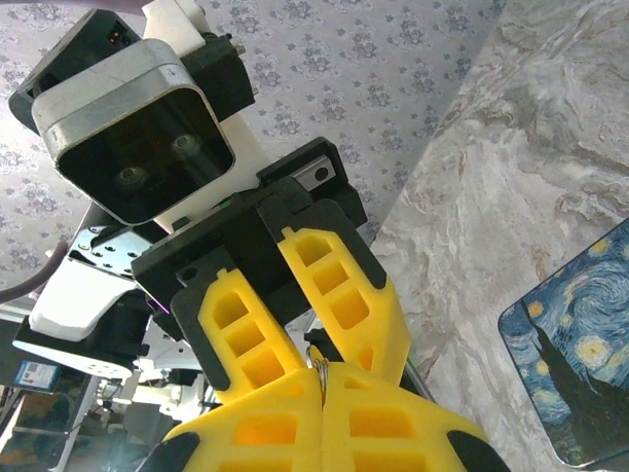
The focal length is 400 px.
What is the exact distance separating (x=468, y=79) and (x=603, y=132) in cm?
29.3

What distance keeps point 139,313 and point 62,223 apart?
0.344 metres

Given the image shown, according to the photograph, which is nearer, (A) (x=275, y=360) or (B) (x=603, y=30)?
(A) (x=275, y=360)

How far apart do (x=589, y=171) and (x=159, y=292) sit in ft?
1.432

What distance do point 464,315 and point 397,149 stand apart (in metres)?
0.381

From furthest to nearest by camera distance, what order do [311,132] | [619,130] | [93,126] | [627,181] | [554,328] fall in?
[311,132]
[619,130]
[627,181]
[554,328]
[93,126]

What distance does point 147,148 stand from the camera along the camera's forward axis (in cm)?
11.6

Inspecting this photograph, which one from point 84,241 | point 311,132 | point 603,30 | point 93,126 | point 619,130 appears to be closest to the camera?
point 93,126

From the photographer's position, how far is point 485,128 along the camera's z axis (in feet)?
1.890

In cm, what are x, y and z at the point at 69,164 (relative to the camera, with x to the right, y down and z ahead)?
(-6.5, -1.9, 10.6)

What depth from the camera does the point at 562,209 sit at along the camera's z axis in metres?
0.421

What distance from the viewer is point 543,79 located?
1.659 ft

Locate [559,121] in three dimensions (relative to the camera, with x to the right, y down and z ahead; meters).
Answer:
(0.287, -0.134, 0.462)

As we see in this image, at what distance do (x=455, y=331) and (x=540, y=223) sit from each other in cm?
16.3

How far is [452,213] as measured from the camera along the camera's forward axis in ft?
1.899

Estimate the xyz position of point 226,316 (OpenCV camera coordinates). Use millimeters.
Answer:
(-30, 27, 138)

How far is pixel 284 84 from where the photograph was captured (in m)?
0.678

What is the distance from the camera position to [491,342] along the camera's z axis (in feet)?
1.464

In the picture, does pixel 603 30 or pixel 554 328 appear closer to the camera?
pixel 554 328

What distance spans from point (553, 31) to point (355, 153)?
354 millimetres

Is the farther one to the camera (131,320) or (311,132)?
(311,132)

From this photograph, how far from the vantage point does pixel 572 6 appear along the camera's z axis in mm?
502

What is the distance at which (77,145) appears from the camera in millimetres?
103
